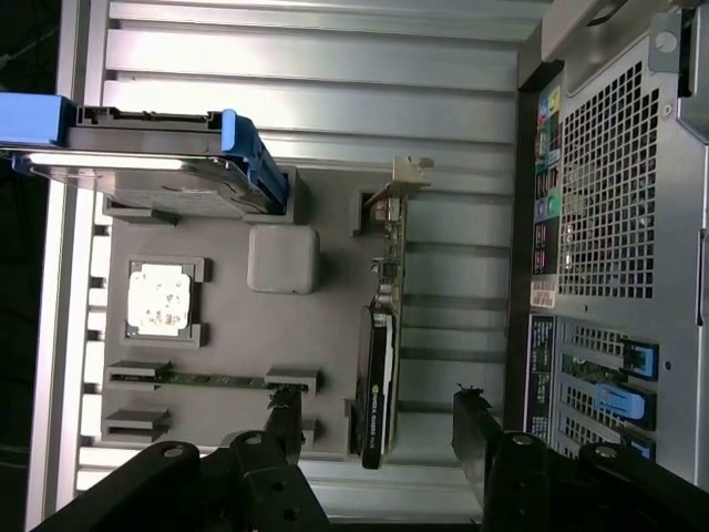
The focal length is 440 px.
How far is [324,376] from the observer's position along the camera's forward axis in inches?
12.69

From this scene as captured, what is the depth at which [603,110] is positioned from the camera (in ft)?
0.76

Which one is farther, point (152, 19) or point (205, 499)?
point (152, 19)

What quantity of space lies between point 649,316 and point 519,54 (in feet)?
0.74

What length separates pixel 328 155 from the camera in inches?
13.09

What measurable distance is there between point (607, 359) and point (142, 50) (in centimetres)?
39.1

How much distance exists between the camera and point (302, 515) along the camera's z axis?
0.07 m

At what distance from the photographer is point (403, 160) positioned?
0.667ft

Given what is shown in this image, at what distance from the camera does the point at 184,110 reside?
0.33 metres

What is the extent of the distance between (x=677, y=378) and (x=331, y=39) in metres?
0.31

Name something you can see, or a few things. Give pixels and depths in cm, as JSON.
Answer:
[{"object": "gpu", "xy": [377, 387], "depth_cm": 24.6}, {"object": "grey tray", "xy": [322, 333], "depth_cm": 32.3}]

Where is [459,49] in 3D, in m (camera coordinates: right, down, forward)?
(0.081, -0.171, 0.333)

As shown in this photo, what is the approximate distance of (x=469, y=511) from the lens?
0.33m

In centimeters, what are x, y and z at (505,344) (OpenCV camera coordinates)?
(10.9, 5.2, 31.2)

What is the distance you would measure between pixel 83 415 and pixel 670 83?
0.41 meters

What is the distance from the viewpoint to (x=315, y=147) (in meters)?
0.33
